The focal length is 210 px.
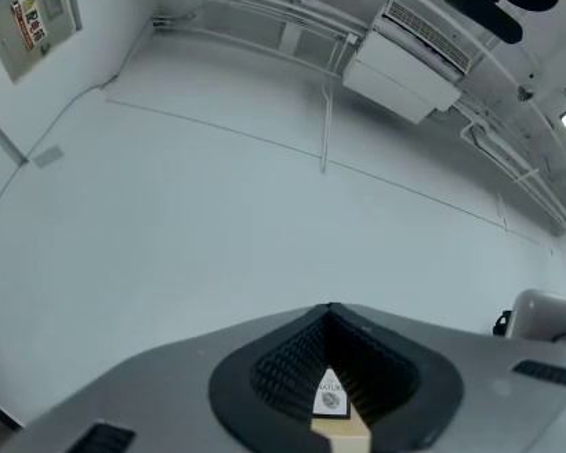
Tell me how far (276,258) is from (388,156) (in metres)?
1.292

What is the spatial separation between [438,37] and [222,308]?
2287 millimetres

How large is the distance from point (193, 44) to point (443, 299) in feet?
9.961

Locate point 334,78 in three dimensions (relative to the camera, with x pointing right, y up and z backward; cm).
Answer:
(44.8, 140.8, -163.8)

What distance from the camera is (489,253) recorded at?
1.539 metres

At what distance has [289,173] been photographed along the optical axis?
1297mm

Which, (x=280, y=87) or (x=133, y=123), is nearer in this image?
(x=133, y=123)

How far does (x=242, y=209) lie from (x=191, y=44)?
170.5cm

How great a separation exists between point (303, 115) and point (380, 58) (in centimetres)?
76.4

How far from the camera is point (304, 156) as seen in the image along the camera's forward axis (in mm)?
1364

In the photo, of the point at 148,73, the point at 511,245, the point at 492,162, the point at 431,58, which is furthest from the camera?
the point at 492,162

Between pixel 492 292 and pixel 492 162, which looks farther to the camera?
pixel 492 162

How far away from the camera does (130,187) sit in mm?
1057

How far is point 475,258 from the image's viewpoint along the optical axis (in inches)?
57.55

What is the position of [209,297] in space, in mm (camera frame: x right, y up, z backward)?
(-360, -344, -997)

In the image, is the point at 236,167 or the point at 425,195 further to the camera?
the point at 425,195

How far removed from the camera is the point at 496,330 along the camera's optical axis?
1.026m

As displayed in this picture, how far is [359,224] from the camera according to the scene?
51.08 inches

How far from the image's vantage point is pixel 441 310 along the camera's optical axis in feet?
4.015

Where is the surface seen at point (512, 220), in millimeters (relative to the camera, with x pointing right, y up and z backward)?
(3195, -9, -1876)

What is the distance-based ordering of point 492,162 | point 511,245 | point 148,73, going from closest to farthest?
point 148,73 → point 511,245 → point 492,162

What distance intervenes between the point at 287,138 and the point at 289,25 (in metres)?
1.103

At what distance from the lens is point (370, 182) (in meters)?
1.429
